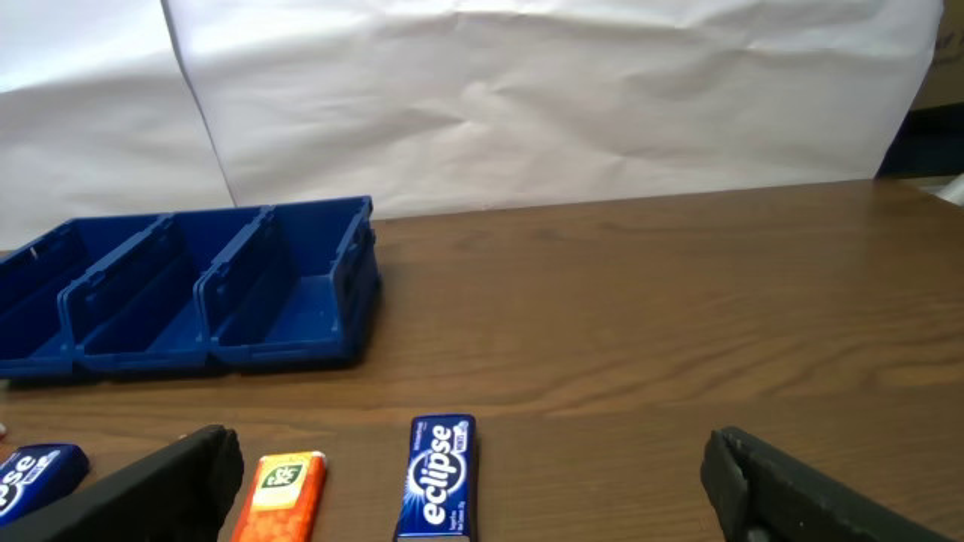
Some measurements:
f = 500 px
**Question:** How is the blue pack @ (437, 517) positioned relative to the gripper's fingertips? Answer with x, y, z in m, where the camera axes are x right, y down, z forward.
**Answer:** (-0.021, 0.089, 0.144)

